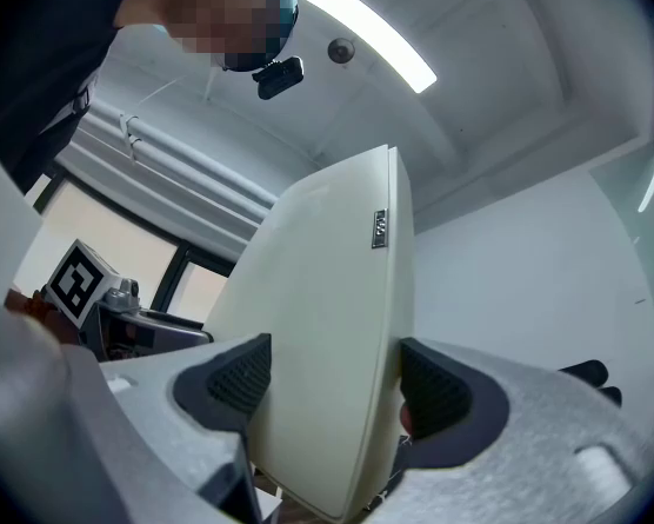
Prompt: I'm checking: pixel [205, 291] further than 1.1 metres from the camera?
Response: Yep

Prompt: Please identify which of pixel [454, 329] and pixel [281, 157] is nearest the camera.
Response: Pixel [454, 329]

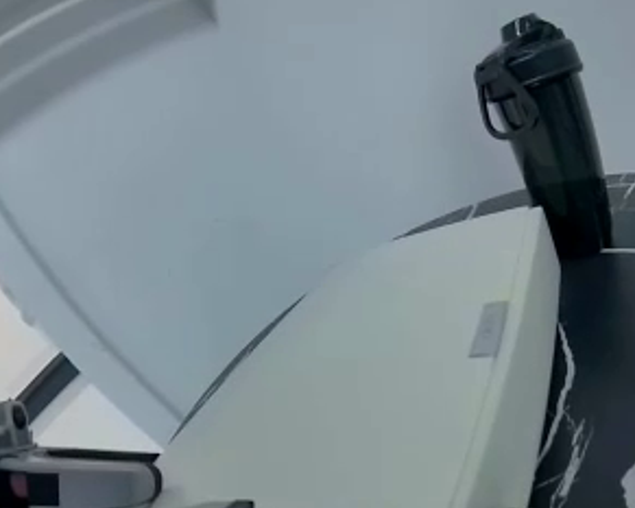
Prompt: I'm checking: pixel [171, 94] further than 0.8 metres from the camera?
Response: Yep

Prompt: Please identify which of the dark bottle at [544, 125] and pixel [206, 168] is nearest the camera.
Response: The dark bottle at [544, 125]

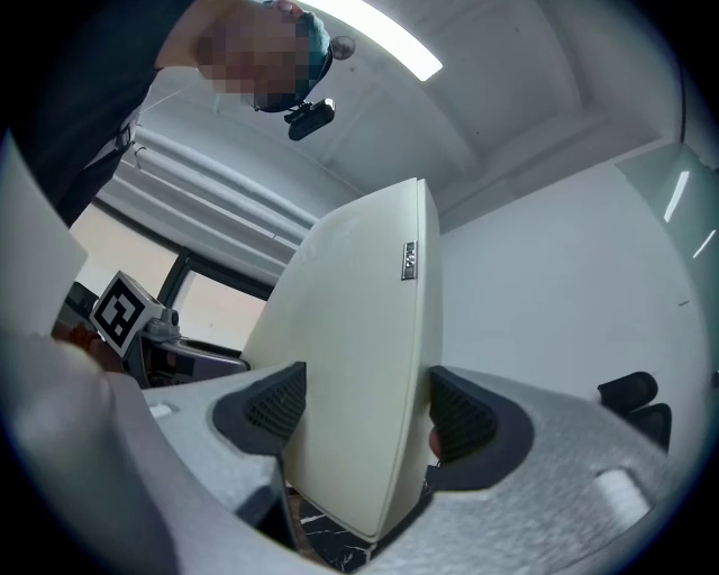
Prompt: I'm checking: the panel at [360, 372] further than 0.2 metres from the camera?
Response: Nope

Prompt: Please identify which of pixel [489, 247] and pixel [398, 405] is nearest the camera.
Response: Pixel [398, 405]

